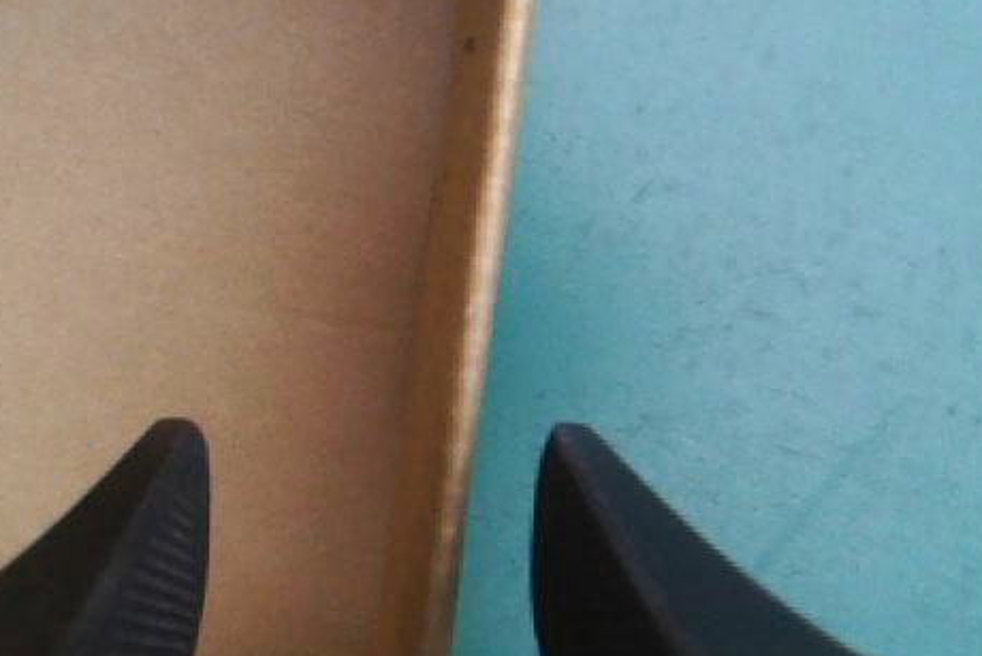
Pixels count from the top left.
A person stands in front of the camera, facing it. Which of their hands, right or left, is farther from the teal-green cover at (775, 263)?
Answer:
right
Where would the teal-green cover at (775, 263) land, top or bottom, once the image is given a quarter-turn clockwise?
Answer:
bottom
